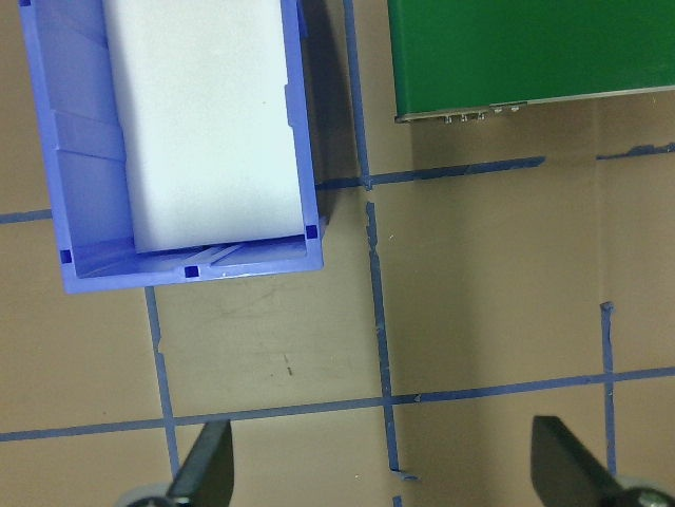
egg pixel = no egg in this image
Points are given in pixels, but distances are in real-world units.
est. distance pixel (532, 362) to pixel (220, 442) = 46.6 cm
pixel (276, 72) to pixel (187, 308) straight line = 26.1 cm
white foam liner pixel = (201, 117)
